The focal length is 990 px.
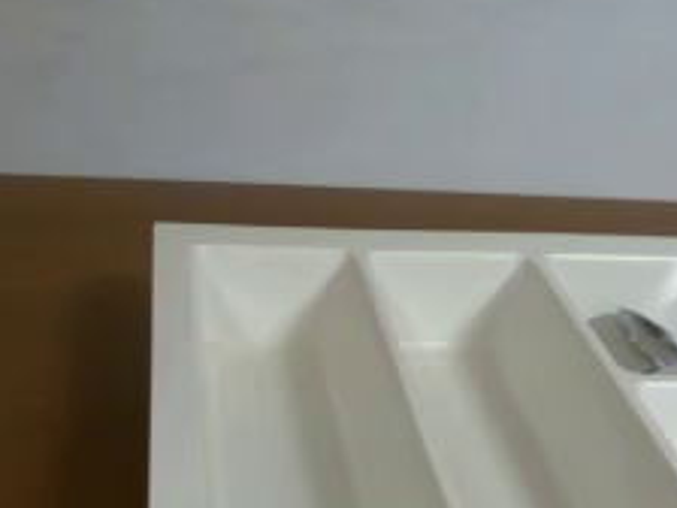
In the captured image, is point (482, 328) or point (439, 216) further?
point (439, 216)

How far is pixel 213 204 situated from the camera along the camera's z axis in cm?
59.1

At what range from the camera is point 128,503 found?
350 mm

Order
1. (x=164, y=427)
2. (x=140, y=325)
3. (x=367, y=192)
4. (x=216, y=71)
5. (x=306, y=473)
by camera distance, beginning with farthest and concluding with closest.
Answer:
(x=367, y=192) > (x=216, y=71) > (x=140, y=325) > (x=306, y=473) > (x=164, y=427)

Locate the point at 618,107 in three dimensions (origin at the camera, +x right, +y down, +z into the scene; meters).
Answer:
(0.173, -0.091, 0.644)

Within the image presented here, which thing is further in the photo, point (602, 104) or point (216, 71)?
point (602, 104)

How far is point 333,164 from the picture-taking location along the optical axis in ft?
2.079

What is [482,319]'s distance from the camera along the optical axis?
0.469 meters

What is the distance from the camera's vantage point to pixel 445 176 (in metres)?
0.648

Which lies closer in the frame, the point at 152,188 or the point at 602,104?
the point at 152,188

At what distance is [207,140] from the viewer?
614mm

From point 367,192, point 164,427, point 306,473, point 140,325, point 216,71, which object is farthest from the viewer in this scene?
point 367,192

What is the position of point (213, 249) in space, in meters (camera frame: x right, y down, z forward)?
(-0.057, -0.002, 0.438)

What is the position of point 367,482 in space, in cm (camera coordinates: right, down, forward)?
(1.0, 9.0, 38.6)

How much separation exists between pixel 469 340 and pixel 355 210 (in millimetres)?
163

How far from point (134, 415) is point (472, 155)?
0.326 m

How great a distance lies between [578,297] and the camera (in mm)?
476

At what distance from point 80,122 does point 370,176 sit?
18.6 cm

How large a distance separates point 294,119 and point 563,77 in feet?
0.551

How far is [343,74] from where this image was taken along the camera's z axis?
23.98 inches

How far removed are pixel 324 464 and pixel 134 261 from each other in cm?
17.3

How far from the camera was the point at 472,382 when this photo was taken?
45.5 cm

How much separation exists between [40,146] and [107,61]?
2.69 inches
